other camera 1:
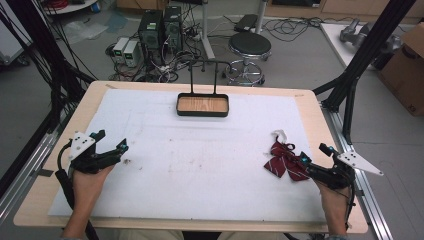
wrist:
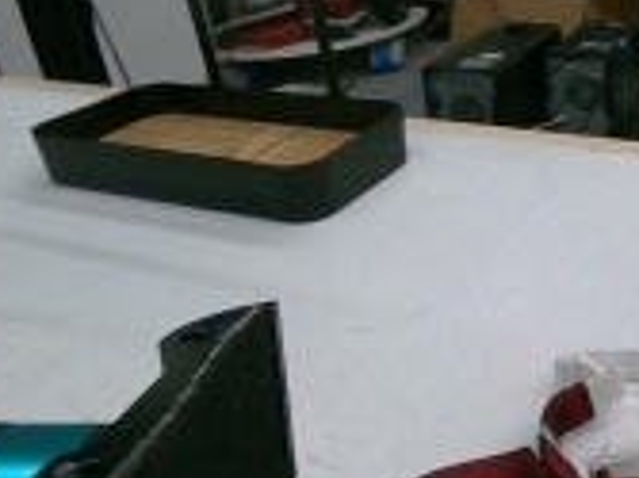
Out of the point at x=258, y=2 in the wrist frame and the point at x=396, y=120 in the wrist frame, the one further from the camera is the point at x=258, y=2 in the wrist frame.
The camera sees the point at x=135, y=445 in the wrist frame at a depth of 0.073 m.
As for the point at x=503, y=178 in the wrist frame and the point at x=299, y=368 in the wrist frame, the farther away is the point at x=503, y=178 in the wrist frame.
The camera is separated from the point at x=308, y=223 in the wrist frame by 0.408 m.
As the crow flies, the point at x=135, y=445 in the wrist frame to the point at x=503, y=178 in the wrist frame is 0.370 m.
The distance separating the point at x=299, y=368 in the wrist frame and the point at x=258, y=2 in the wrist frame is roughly 3.084 m.
